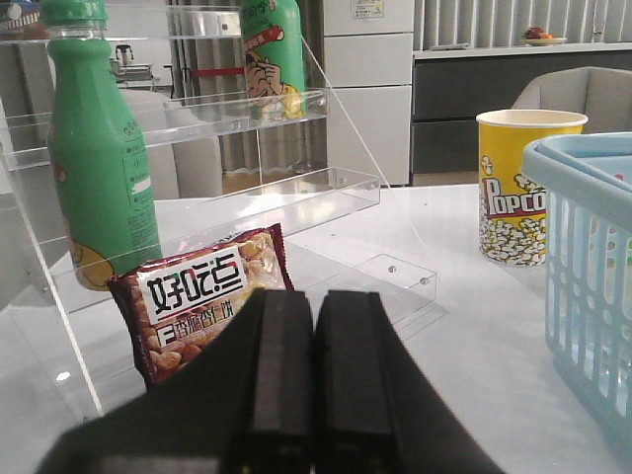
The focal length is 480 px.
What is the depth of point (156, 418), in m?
0.066
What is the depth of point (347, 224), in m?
0.773
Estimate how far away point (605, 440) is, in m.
0.341
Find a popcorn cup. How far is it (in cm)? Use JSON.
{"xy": [512, 229], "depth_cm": 58.9}
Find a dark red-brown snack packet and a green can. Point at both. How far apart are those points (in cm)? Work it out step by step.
Dark red-brown snack packet: at (176, 301), depth: about 34.9 cm
Green can: at (271, 22), depth: about 50.4 cm
Offset in the image plane: about 26.7 cm
Depth offset = 50.4 - 34.9 = 15.5 cm
Distance = sqrt(offset in the image plane^2 + depth offset^2) = sqrt(26.7^2 + 15.5^2) = 30.9 cm
